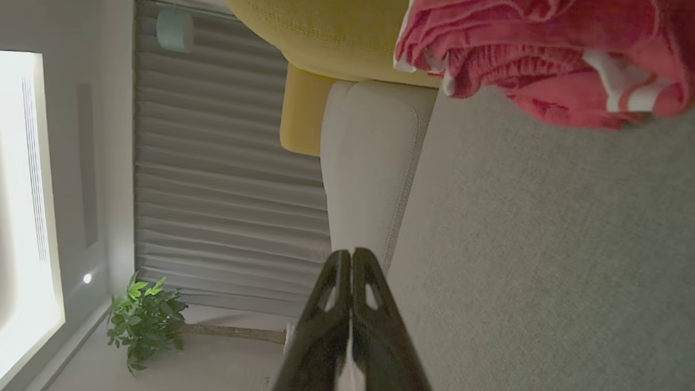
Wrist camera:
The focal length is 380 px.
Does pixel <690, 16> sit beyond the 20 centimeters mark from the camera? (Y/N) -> N
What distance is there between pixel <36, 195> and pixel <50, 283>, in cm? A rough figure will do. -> Close to 75 centimeters.
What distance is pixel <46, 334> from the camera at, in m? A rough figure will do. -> The depth is 3.00 meters.
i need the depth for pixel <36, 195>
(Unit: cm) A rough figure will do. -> 278 centimeters from the camera.
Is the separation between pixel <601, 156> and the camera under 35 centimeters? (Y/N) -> Y
